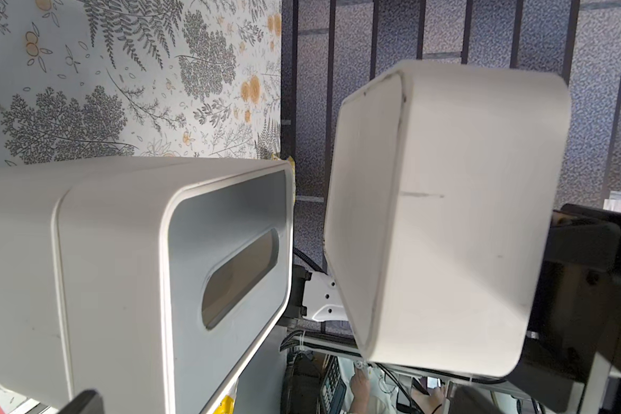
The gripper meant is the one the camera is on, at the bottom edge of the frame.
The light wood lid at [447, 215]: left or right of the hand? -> Easy: right.
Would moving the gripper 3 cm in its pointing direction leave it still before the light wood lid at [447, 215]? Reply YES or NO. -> YES
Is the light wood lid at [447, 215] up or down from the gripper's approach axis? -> Shift up.
